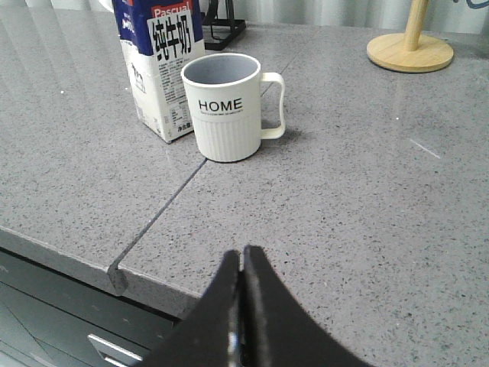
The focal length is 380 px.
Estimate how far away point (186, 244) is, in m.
0.337
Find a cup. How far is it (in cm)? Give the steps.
Pixel: (228, 133)
Edges: (226, 53), (250, 155)
Size in the image = √((250 - 226)² + (155 - 53)²) = 105 px
Physical size ≈ 11.5 cm
Depth = focal length × physical size / size in the image = 380 × 11.5 / 105 = 41.6 cm
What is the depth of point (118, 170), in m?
0.430
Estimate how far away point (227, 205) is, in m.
0.371
